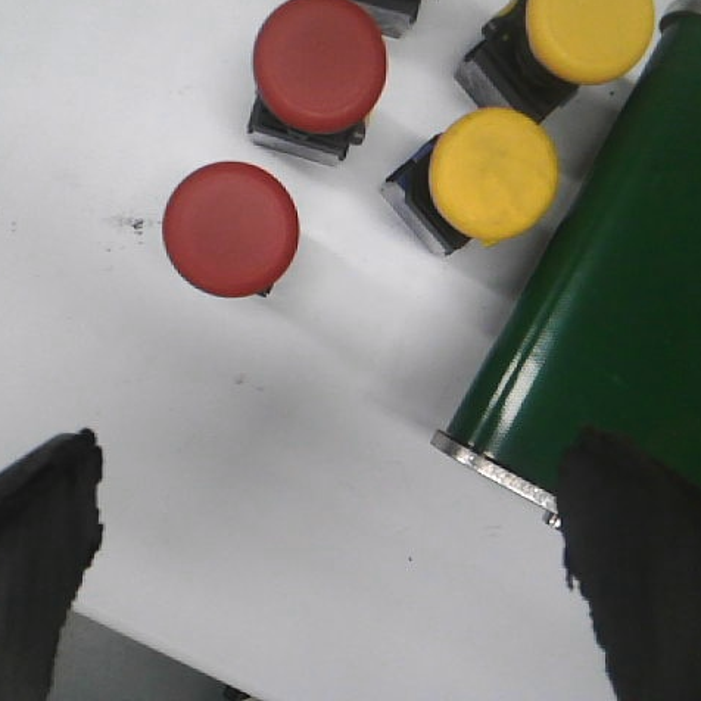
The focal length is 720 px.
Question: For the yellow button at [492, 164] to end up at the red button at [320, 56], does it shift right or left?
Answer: left

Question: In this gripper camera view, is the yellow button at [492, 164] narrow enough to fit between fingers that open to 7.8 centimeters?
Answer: yes

